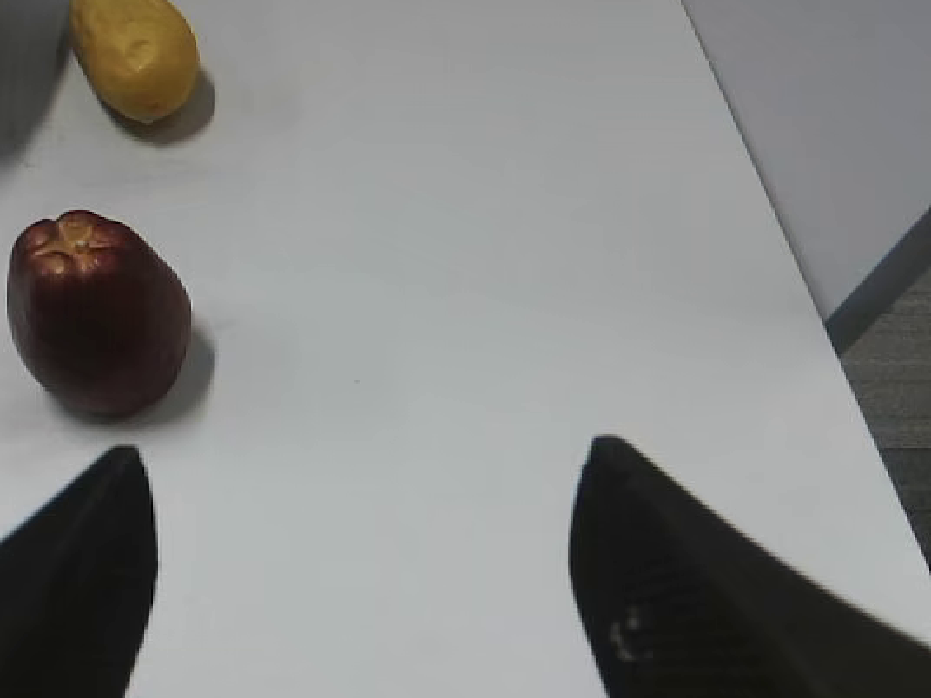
I need to line up with the apple located at (99, 309). How far sideways (cm)? 10.0cm to the left
What is the remaining forward travel for the fingers to reach the apple located at (99, 309) (cm)? Around 20.5cm
